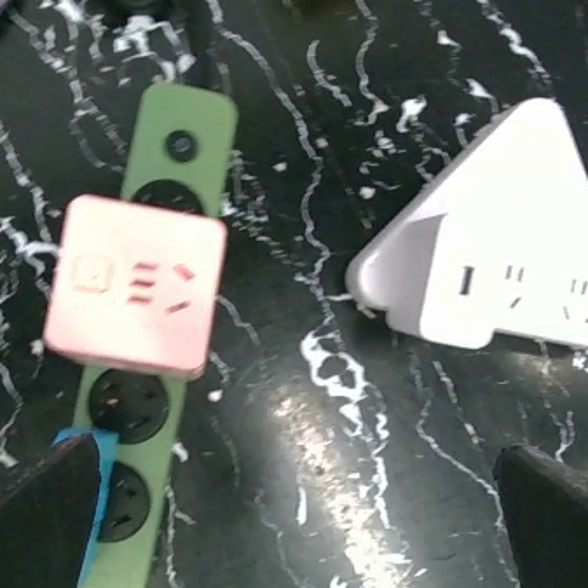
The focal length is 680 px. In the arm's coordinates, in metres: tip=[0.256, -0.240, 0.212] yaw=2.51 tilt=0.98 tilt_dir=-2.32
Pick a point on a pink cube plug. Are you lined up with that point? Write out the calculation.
Pink cube plug: pixel (136, 283)
Spot straight below the gripper: (237, 445)
Offset right in the picture ≈ -0.046 m
Offset up in the picture ≈ 0.061 m
Picture right, in the arm's axes = (cos(yaw), sin(yaw)) = (cos(2.51), sin(2.51)) = (-0.807, 0.590)
Picture up, in the arm's axes = (-sin(yaw), cos(yaw)) = (-0.590, -0.807)
Move = offset right × picture right + offset up × picture up = -0.046 × (-0.807, 0.590) + 0.061 × (-0.590, -0.807) = (0.001, -0.076) m
New position = tip + move = (0.256, -0.240) + (0.001, -0.076) = (0.257, -0.316) m
Distance to move = √(0.001² + (-0.076)²) = 0.076 m
Lined up (within 0.02 m)? 0.076 ≥ 0.02, so no
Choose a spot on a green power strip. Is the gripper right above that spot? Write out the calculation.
Green power strip: pixel (133, 424)
Spot straight below the gripper: (237, 445)
Offset right in the picture ≈ -0.050 m
Offset up in the picture ≈ 0.009 m
Picture right, in the arm's axes = (cos(yaw), sin(yaw)) = (cos(2.51), sin(2.51)) = (-0.807, 0.590)
Picture up, in the arm's axes = (-sin(yaw), cos(yaw)) = (-0.590, -0.807)
Move = offset right × picture right + offset up × picture up = -0.050 × (-0.807, 0.590) + 0.009 × (-0.590, -0.807) = (0.035, -0.037) m
New position = tip + move = (0.256, -0.240) + (0.035, -0.037) = (0.291, -0.277) m
Distance to move = √(0.035² + (-0.037)²) = 0.051 m
Lined up (within 0.02 m)? 0.051 ≥ 0.02, so no
